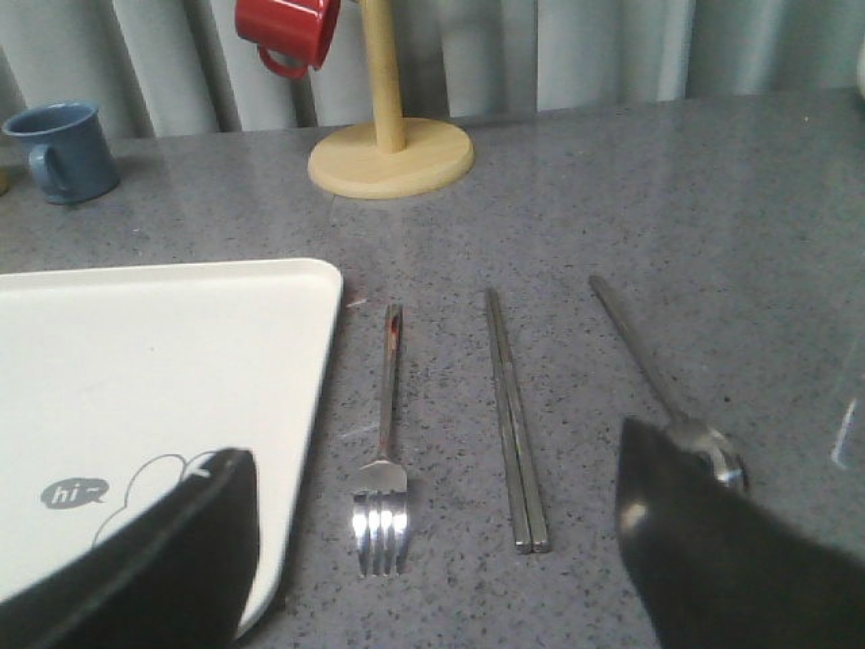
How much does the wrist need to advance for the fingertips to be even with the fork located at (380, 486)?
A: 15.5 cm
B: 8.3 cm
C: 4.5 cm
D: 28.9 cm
A
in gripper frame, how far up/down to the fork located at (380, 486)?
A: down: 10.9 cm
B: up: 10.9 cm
A
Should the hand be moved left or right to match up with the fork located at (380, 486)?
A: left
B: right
A
